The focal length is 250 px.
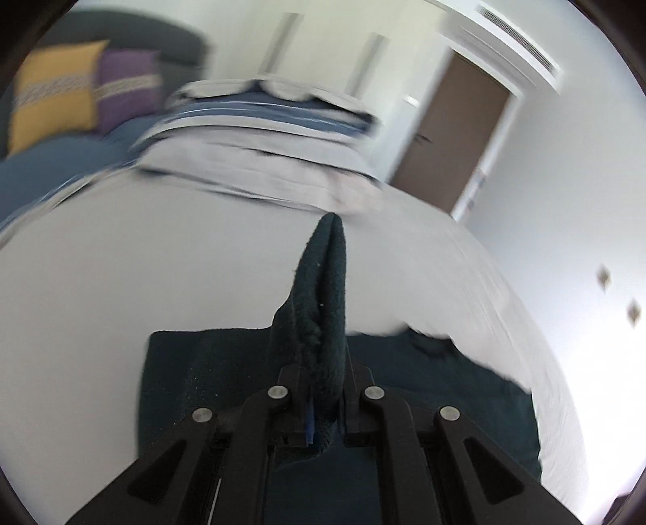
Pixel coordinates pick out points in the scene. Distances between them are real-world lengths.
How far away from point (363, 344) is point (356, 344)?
1.3 cm

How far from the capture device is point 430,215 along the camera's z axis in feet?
3.83

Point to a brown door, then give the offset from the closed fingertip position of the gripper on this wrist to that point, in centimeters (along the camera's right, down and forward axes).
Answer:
[451, 129], offset (132.9, -153.4, 183.5)

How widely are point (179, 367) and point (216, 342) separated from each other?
5.5cm

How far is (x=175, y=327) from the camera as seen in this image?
0.27m

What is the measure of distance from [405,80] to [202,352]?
286.3 cm

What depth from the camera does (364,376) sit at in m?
0.09

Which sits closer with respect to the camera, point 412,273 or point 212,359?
point 212,359

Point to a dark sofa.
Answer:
[133,36]

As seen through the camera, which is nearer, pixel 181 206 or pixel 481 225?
pixel 181 206

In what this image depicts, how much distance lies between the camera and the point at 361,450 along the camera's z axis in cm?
21.5

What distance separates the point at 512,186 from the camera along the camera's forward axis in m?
1.61

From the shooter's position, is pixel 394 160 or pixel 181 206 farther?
pixel 394 160

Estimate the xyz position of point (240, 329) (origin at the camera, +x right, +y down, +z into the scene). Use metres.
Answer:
(-0.105, 0.068, 0.300)

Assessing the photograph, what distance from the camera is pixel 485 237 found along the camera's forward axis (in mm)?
1878

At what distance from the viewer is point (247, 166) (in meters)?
0.58

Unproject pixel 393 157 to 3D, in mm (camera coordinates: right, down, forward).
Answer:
(765, -1275, 2382)

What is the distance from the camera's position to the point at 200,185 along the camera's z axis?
562 millimetres

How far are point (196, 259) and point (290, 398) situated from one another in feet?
1.19
